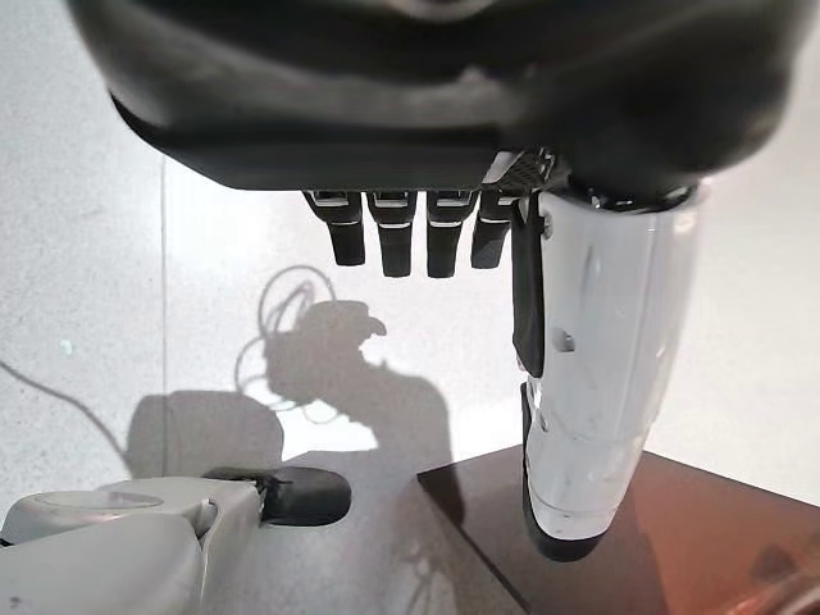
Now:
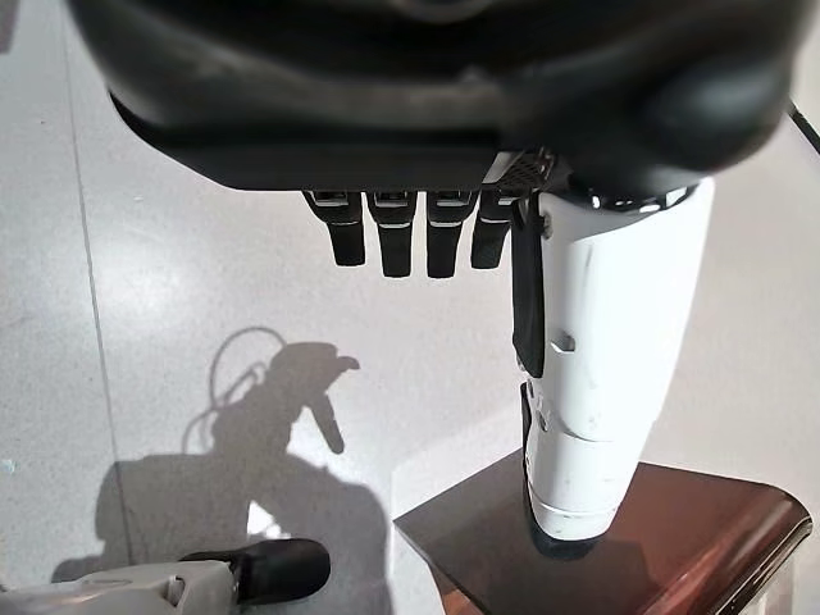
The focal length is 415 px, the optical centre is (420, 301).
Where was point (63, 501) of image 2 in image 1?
[112, 389]
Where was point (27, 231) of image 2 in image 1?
[109, 126]
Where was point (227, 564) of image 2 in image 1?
[254, 484]
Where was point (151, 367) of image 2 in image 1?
[207, 278]
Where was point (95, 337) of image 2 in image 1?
[159, 240]
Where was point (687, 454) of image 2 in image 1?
[740, 473]
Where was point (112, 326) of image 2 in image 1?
[176, 232]
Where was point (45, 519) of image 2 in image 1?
[94, 403]
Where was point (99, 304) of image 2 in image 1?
[166, 208]
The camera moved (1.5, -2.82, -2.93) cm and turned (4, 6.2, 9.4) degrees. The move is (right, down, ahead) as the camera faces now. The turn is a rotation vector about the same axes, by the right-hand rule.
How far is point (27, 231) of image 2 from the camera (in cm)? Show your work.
Same point in image 1: (109, 126)
Lens distortion: small
Without the rotation = (109, 126) rotated by (-4, -6.2, -9.4) degrees = (16, 204)
Shift in y = 204 - 231 = -27 px
Pixels from centre = 204 - 301 = -97 px
Depth = (focal length · move down - pixels from centre · move ahead) / shift = (415 · (-2.82) - (-97) · (-2.93)) / (-27) = (-1170.3 - 284.21) / (-27) = -1454.51 / (-27) = 53.9 cm
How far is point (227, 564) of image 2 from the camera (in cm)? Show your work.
Same point in image 1: (254, 484)
Lens distortion: small
Without the rotation = (254, 484) rotated by (-4, -6.2, -9.4) degrees = (230, 561)
Shift in x = 230 - 227 = 3 px, too small to triangulate
Depth ≈ 47.4 cm
